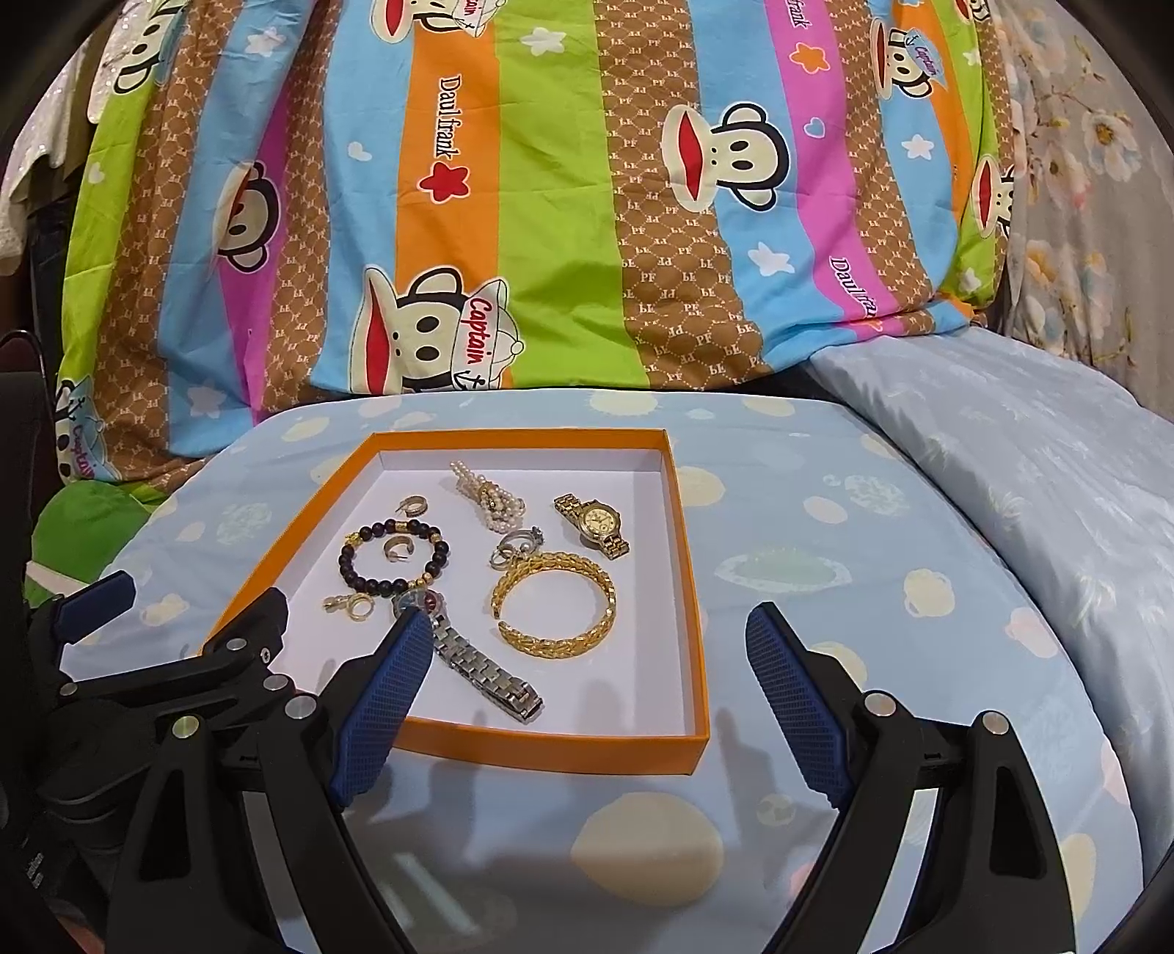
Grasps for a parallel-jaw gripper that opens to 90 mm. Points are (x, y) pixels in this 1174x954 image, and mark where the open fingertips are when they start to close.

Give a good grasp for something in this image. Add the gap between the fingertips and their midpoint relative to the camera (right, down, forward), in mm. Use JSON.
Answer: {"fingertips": [[560, 540], [641, 528]], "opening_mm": 45, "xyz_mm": [6, 21, 243]}

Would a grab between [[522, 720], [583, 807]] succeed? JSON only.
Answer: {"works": true}

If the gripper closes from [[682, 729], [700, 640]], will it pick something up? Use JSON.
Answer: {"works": false, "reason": "too_narrow"}

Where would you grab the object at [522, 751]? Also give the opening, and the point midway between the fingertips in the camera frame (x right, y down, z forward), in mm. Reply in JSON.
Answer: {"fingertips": [[600, 723], [679, 809]], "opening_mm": 43, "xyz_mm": [16, 91, 133]}

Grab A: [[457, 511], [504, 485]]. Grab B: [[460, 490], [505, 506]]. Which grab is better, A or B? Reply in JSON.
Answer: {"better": "A", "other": "too_narrow"}

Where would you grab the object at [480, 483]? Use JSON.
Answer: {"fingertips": [[448, 482], [526, 517]]}

